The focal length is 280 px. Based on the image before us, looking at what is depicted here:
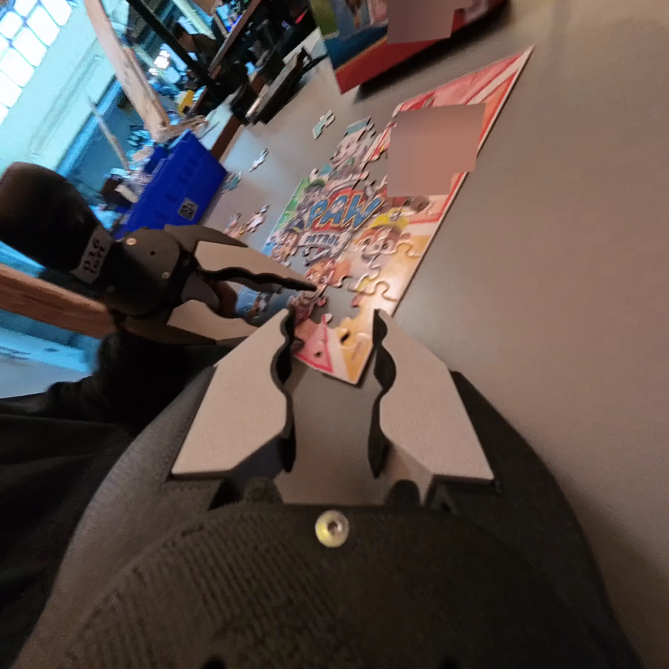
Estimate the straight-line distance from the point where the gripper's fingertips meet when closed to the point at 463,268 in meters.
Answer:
0.079

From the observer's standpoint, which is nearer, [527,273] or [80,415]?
[527,273]

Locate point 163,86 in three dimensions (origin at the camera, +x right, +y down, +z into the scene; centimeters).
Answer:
(-265.8, -384.7, 435.6)

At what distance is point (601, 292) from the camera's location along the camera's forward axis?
0.116m

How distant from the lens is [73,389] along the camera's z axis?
36.6 centimetres

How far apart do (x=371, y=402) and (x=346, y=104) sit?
0.395 m

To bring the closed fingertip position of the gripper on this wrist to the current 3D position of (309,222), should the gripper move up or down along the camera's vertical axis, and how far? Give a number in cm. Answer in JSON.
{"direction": "up", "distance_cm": 10.6}

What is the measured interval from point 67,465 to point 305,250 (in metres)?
0.303

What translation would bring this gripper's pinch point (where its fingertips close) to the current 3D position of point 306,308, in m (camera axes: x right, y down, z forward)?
(-0.025, -0.008, 0.091)

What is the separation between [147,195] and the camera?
1.906 ft

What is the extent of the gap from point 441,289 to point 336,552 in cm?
14.9

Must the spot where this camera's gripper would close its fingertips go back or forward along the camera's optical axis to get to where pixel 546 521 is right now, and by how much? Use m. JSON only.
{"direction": "back", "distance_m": 0.098}

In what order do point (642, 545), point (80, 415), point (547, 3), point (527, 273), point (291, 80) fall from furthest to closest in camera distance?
point (291, 80)
point (80, 415)
point (547, 3)
point (527, 273)
point (642, 545)

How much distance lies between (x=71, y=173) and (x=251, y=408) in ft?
22.654

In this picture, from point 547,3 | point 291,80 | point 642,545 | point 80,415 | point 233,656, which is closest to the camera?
point 233,656

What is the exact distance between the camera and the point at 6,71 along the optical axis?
4.146 metres

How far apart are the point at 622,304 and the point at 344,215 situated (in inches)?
8.24

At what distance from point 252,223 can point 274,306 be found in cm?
20.1

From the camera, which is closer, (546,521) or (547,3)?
(546,521)

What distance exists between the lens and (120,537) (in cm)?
5.2

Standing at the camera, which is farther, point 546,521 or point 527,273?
point 527,273

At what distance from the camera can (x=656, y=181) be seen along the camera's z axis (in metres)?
0.119

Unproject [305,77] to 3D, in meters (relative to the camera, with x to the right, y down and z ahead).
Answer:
(-0.058, -0.507, 0.553)

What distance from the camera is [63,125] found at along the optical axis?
462.2 cm

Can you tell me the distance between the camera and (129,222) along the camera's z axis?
0.585 metres

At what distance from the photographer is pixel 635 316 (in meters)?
0.107

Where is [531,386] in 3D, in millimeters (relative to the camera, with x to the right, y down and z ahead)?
(84, 22, 119)
